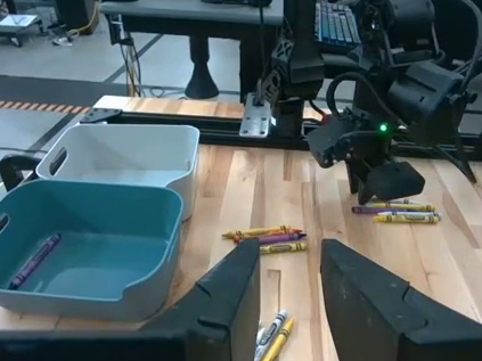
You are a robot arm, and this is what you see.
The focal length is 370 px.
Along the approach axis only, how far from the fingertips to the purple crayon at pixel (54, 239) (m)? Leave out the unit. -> 0.31
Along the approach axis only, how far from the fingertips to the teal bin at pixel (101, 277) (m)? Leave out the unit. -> 0.27
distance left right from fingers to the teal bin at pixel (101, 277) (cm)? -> left by 19
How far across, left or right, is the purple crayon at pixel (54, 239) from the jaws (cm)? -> left by 27
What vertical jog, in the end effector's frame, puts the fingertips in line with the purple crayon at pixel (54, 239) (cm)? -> down by 16
